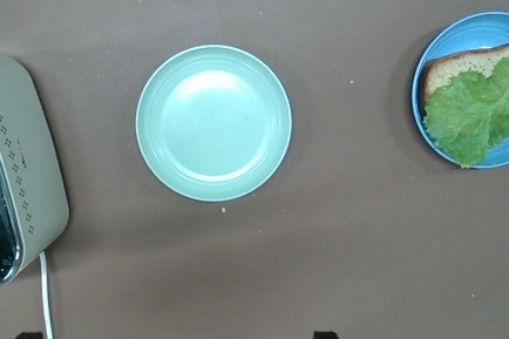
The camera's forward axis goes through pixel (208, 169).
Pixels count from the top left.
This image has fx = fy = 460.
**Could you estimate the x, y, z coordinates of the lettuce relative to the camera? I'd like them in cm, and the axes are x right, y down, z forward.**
(32.8, -6.5, 56.3)

